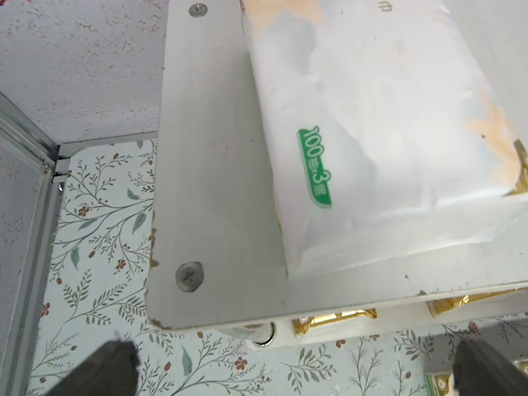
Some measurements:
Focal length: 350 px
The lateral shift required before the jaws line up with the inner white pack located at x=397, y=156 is 32 millimeters right.
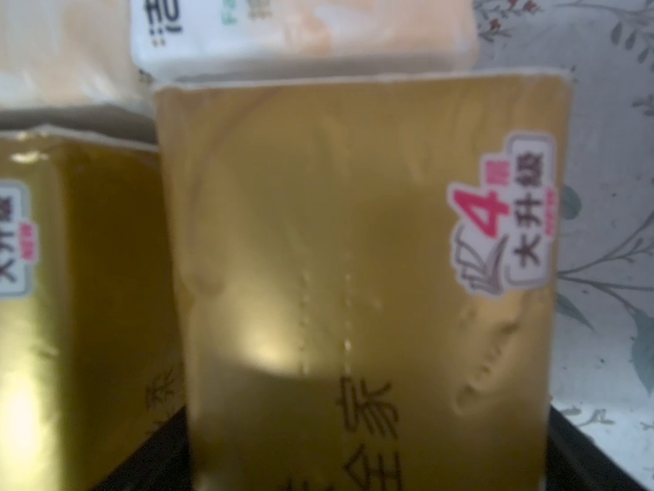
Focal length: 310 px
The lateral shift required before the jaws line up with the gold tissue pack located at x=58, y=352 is 74 millimeters left.
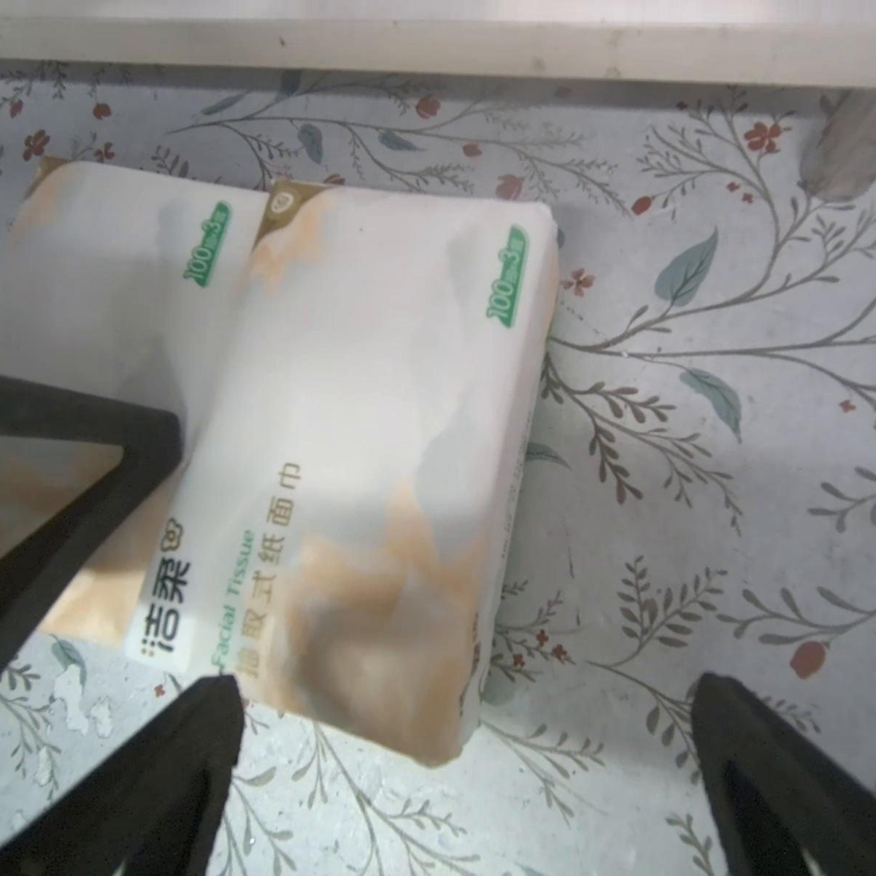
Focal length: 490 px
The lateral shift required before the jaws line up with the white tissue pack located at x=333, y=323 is 37 millimeters left.
